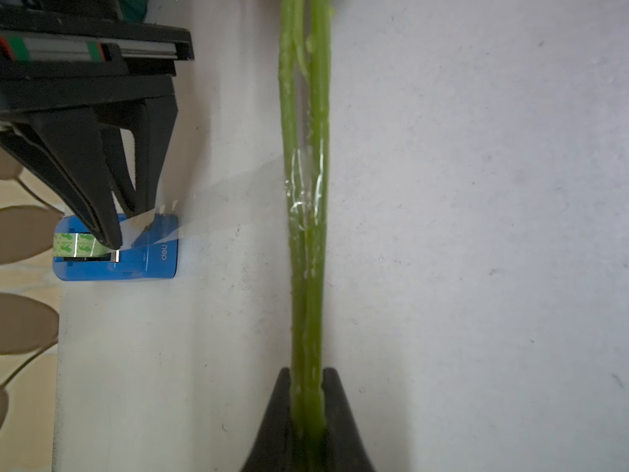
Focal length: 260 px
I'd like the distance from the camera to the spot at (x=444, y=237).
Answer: Around 0.122 meters
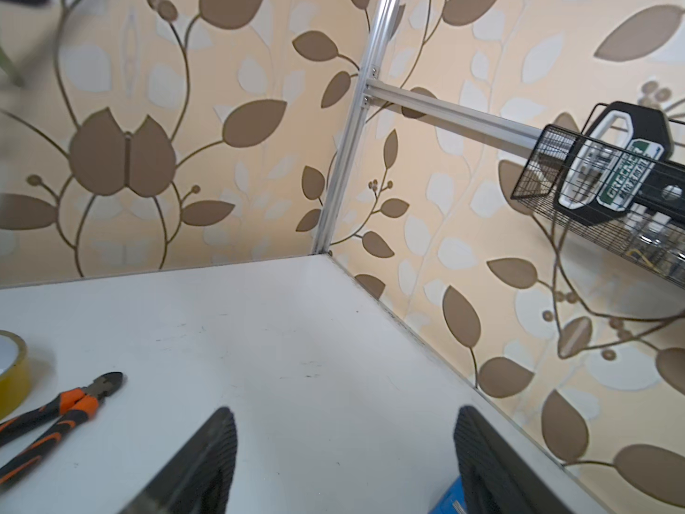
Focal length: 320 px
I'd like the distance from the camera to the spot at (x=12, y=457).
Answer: Around 0.314 meters
